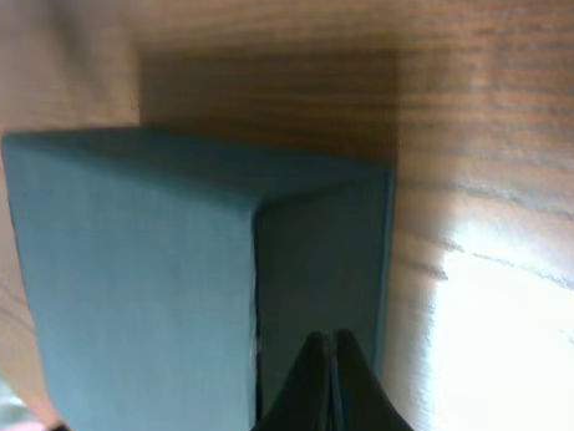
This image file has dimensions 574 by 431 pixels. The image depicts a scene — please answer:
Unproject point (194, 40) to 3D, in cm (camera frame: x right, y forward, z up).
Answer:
(-5.1, 23.3, 9.9)

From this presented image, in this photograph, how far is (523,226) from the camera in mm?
141

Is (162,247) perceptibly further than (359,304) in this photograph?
No

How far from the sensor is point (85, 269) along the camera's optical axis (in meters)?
0.20

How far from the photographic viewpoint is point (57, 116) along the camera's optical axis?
37.4cm

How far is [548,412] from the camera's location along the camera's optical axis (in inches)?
5.94

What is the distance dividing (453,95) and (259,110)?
10.3 cm

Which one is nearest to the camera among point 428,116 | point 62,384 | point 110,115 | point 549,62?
point 549,62

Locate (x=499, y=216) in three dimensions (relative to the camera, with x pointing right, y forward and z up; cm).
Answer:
(8.1, 14.6, 0.0)

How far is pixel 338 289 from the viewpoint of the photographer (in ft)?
0.50

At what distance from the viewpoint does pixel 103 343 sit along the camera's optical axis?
0.658ft

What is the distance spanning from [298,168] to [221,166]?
30 mm

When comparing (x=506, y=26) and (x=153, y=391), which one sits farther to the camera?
(x=153, y=391)

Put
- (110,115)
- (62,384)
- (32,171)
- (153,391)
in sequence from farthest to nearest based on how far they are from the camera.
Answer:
1. (110,115)
2. (62,384)
3. (32,171)
4. (153,391)

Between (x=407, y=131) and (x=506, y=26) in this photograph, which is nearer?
(x=506, y=26)

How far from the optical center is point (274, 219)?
0.395 ft

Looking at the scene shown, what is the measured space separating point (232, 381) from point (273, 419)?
0.268 feet

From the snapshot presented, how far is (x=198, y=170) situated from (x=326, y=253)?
2.20 inches

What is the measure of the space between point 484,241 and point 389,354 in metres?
0.08

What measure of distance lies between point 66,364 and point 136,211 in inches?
5.69

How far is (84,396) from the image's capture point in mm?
236

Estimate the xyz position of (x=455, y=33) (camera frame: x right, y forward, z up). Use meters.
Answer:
(0.061, 0.141, 0.067)

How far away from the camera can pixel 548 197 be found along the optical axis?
5.24 inches
